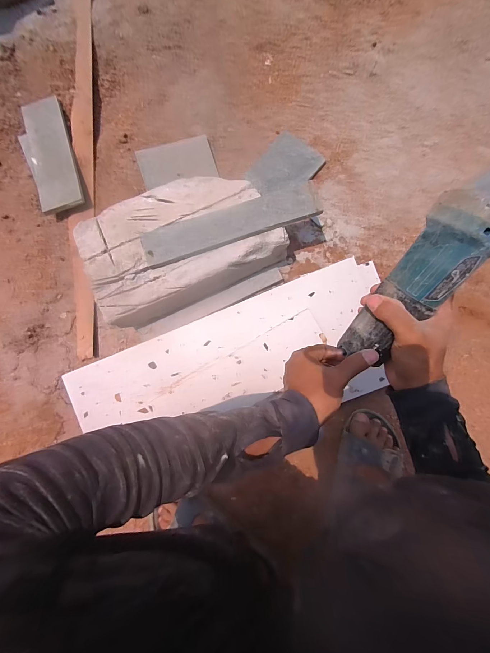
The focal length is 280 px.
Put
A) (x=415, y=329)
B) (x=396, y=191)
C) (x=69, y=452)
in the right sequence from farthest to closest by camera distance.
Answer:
(x=396, y=191)
(x=415, y=329)
(x=69, y=452)

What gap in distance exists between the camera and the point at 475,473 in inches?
11.09

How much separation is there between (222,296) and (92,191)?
38.9 cm

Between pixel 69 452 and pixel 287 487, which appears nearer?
pixel 69 452

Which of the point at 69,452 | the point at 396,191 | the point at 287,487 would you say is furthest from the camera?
the point at 396,191

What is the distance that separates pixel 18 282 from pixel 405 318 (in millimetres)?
728

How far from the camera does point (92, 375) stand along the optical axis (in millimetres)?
541

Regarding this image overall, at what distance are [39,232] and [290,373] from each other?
644 mm

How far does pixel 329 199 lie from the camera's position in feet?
1.945

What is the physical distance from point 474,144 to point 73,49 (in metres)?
0.937

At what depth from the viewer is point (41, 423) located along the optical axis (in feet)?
1.889

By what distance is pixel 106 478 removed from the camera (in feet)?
0.638

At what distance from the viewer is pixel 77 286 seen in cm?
60.0

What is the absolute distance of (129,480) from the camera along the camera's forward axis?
0.201 meters

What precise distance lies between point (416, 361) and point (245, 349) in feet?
0.963

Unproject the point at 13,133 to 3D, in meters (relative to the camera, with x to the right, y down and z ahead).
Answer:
(-0.551, -0.460, 0.671)

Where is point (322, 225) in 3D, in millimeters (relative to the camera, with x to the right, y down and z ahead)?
(160, -209, 581)

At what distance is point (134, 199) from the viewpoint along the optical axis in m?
0.503

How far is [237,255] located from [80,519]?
39.0 centimetres

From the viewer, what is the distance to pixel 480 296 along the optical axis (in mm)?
548

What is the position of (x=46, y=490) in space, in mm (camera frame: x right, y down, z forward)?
(-122, 101, 174)

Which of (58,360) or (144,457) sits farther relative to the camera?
(58,360)

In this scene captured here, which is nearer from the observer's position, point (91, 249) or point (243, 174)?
point (91, 249)
